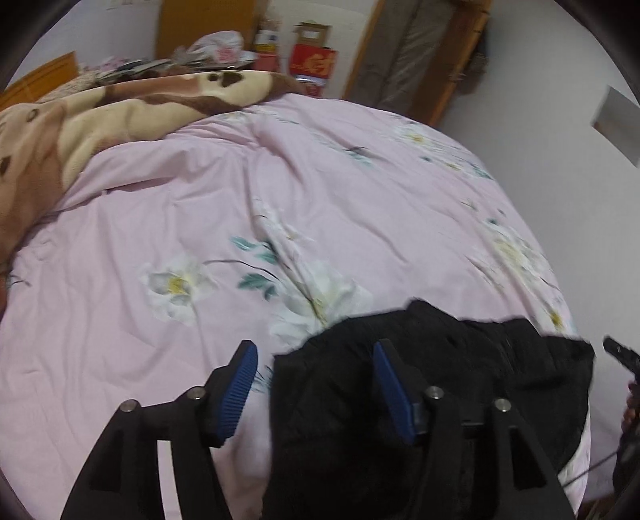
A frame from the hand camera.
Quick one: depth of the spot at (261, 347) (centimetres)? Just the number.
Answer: 24.8
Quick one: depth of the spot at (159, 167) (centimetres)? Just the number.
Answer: 33.6
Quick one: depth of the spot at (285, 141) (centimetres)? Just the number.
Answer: 44.6
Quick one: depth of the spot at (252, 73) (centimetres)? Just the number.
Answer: 55.2
